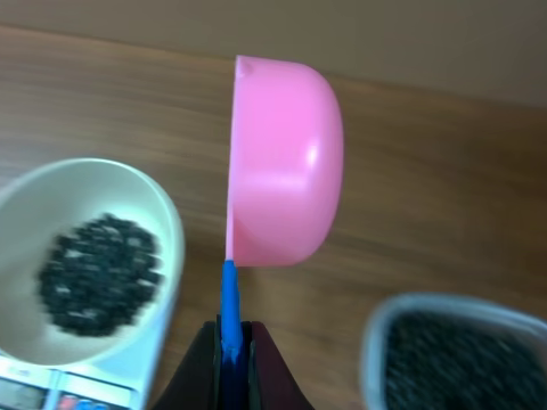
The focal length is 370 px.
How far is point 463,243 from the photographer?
416 millimetres

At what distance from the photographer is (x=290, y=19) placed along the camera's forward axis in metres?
0.435

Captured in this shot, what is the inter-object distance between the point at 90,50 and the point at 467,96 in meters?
0.512

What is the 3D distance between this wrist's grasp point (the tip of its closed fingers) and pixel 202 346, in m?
0.021

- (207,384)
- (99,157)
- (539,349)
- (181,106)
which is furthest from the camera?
(181,106)

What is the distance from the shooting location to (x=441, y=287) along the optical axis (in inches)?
15.45

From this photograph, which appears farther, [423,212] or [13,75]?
[13,75]

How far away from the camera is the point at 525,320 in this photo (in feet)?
1.016

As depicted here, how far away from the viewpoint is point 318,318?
14.46 inches

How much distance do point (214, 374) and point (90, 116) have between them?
0.461 meters

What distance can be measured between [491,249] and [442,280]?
6.9 cm

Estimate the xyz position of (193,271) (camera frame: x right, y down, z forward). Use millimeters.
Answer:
(-83, 69, 374)

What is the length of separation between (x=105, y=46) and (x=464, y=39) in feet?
1.488

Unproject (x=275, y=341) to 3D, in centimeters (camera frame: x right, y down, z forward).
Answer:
(0.1, 13.0, 35.4)

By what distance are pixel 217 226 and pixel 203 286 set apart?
0.220ft

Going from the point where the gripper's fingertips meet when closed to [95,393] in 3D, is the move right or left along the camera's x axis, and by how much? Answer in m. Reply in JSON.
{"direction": "left", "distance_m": 0.142}

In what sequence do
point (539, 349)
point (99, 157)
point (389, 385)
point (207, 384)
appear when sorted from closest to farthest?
1. point (207, 384)
2. point (389, 385)
3. point (539, 349)
4. point (99, 157)

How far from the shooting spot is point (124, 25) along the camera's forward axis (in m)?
0.472

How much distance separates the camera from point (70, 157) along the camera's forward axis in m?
0.418

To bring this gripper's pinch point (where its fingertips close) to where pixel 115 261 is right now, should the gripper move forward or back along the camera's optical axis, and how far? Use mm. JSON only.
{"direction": "forward", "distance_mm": 234}

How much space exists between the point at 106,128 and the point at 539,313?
51.2cm

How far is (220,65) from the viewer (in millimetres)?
496

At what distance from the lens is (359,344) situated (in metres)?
0.361

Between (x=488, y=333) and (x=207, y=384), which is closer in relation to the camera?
(x=207, y=384)

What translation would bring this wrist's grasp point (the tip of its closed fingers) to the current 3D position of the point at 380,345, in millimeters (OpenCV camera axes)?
(92, 74, 200)

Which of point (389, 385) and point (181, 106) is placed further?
point (181, 106)

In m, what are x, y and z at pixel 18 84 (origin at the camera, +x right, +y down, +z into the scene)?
(-0.341, -0.161, 0.457)
